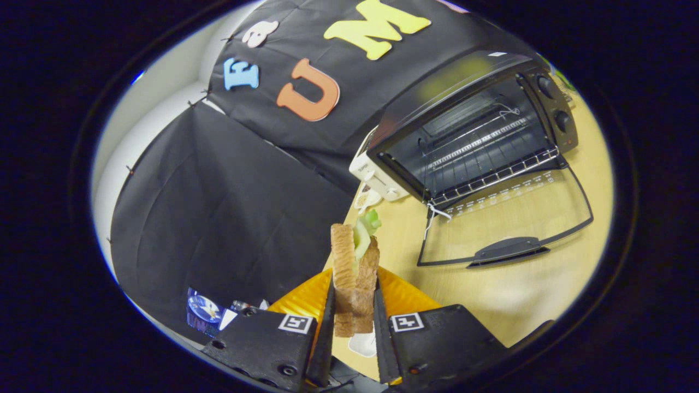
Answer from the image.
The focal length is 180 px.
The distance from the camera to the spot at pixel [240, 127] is 30.6 in.
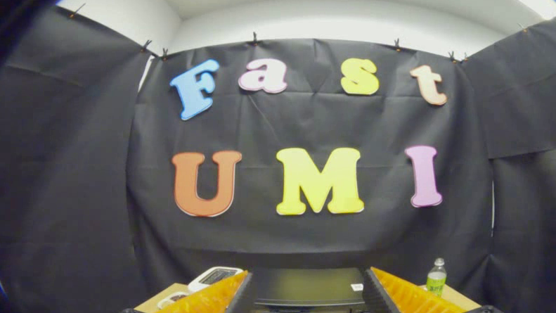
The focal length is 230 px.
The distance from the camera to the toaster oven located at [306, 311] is 13.4 in.
